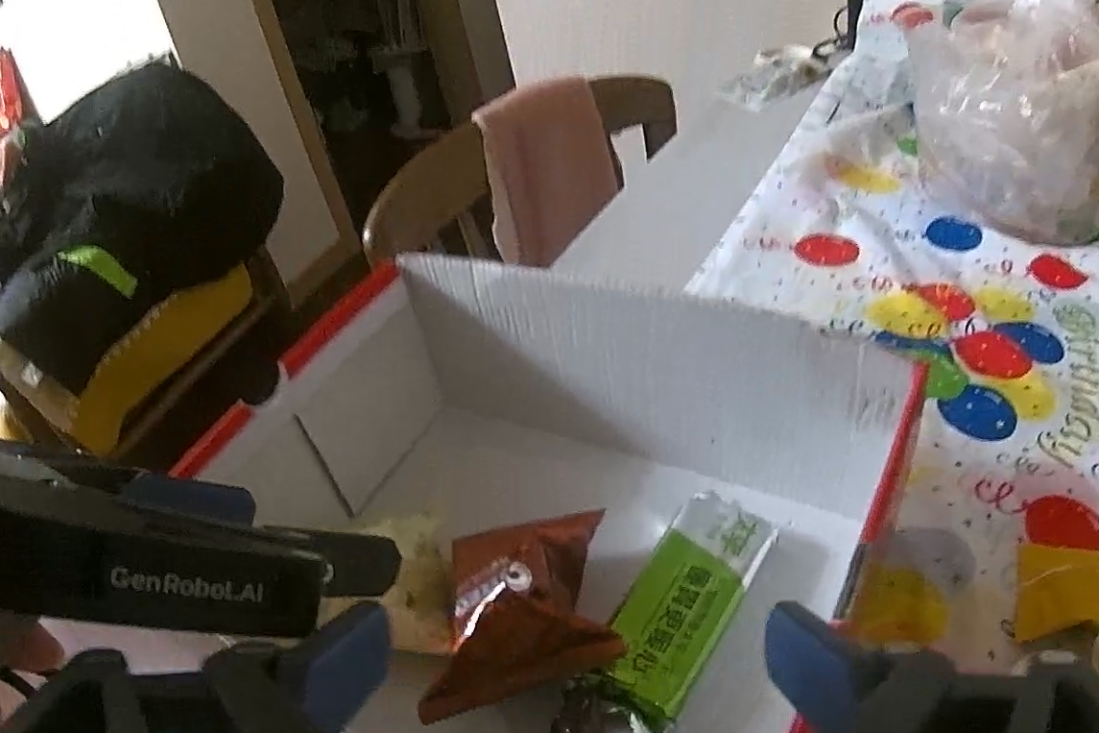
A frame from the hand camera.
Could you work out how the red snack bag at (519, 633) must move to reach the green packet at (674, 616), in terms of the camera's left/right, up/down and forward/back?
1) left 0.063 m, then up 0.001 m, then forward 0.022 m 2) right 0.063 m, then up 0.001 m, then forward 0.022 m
2) right 0.063 m, then up 0.001 m, then forward 0.022 m

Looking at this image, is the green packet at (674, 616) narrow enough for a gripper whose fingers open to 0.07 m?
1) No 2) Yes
2) Yes

